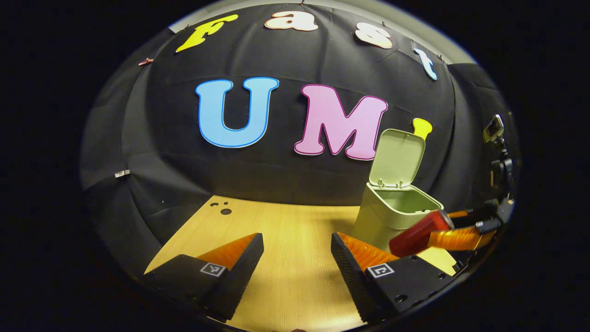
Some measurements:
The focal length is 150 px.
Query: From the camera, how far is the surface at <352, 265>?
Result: 3.1 in.
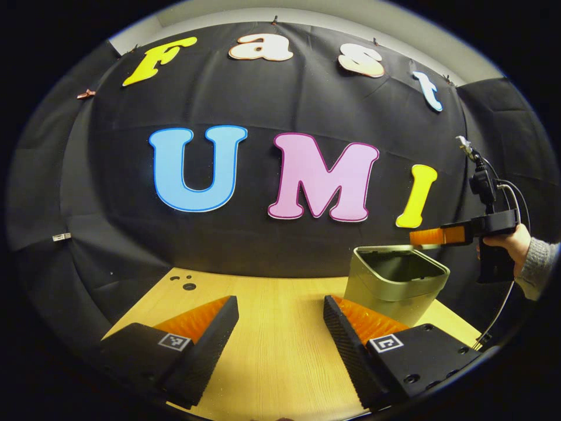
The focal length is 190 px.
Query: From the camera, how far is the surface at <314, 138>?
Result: 21.1 in.
